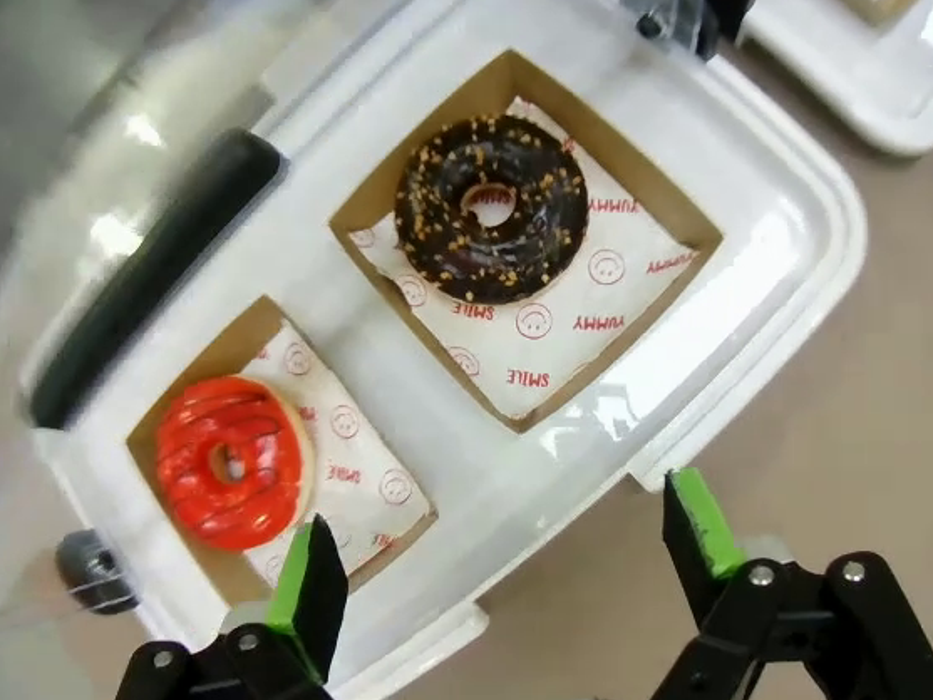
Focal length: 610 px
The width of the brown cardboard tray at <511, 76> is 15 centimetres.
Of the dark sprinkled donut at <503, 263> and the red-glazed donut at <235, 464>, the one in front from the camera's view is the dark sprinkled donut.
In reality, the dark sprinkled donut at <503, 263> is 9 centimetres wide.
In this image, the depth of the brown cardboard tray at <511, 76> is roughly 29 centimetres.
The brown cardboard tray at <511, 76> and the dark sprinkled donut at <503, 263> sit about 10 centimetres from each other.
